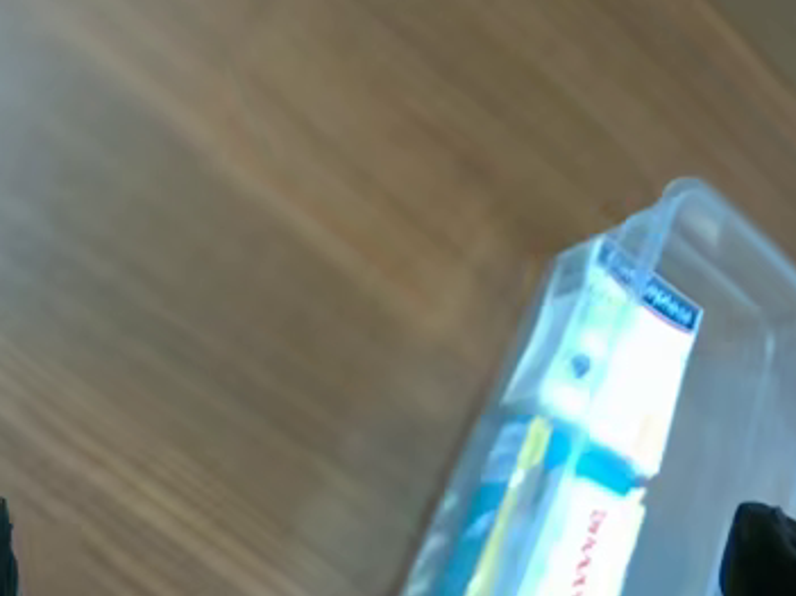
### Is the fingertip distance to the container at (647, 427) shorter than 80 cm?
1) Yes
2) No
1

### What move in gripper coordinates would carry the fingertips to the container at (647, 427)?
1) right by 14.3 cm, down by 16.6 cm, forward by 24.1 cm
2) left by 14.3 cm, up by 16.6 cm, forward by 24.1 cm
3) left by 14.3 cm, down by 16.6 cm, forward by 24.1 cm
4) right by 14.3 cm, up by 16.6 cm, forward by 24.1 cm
1

